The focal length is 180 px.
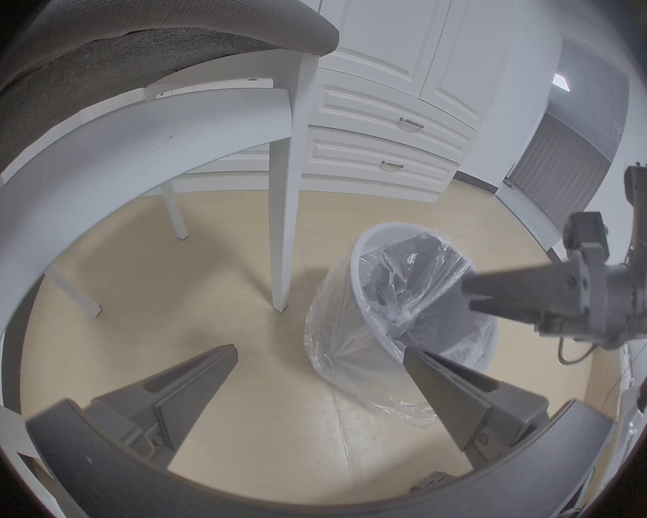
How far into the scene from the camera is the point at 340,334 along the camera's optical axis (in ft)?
0.64

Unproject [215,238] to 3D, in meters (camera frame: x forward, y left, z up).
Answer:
(0.490, 0.318, 0.061)

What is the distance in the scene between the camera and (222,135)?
8.2cm

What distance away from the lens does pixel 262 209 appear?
613 mm

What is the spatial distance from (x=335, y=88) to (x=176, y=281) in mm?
703

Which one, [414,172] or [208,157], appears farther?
[414,172]

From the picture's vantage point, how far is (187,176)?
0.55 meters

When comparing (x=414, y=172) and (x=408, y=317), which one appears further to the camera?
(x=414, y=172)

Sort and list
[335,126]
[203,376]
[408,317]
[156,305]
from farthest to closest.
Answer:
1. [335,126]
2. [156,305]
3. [408,317]
4. [203,376]

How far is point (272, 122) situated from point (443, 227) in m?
0.92

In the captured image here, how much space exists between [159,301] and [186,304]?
0.07 meters

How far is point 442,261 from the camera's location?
0.27 metres

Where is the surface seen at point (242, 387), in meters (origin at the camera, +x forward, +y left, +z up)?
(0.282, 0.150, -0.241)

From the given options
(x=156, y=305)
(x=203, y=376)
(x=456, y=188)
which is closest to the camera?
(x=203, y=376)

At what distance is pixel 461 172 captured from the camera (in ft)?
4.51

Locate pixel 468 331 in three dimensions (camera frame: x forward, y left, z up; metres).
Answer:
(0.218, -0.214, -0.106)

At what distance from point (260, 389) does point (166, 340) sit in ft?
0.75

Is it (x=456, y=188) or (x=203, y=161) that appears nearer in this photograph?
(x=203, y=161)

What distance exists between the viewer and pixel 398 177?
0.75 m

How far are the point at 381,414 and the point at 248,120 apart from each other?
1.551 ft

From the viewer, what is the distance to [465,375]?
54 millimetres

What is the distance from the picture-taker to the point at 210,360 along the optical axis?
0.07m

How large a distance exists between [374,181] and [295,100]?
728 mm
